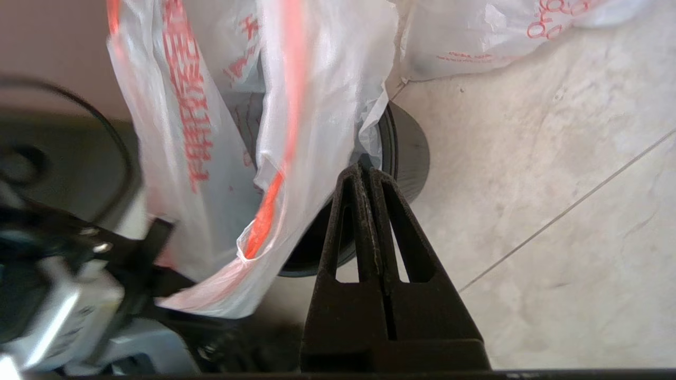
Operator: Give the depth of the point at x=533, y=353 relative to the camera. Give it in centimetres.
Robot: 51 centimetres
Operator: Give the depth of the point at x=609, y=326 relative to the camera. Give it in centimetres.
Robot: 46 centimetres
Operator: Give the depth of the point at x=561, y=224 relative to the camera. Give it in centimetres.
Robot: 48 centimetres
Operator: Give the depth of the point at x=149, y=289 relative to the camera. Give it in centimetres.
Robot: 29 centimetres
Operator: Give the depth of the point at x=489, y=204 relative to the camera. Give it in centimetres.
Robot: 52 centimetres
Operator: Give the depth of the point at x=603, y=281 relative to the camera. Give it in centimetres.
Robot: 46 centimetres
